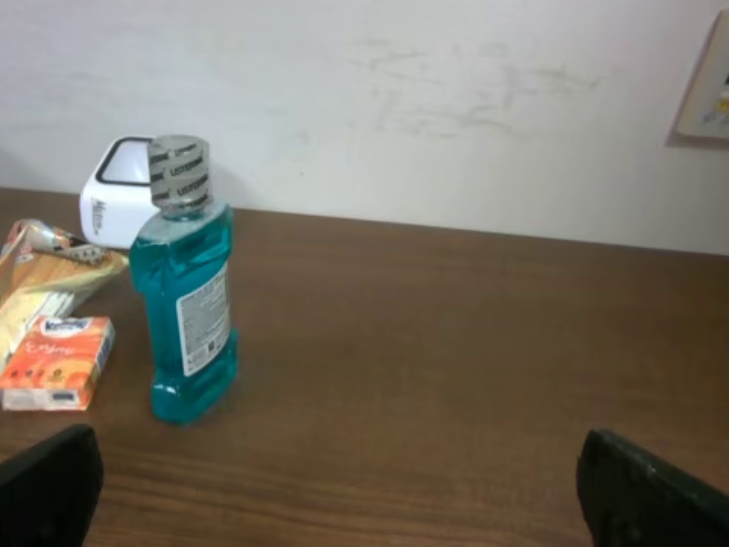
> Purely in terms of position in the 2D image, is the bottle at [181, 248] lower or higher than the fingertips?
Higher
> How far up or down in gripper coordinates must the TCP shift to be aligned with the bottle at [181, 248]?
2.6 cm down
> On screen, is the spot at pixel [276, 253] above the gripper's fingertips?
Yes
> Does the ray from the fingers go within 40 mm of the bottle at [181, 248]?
No
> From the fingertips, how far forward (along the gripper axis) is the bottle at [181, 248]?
17.1 cm
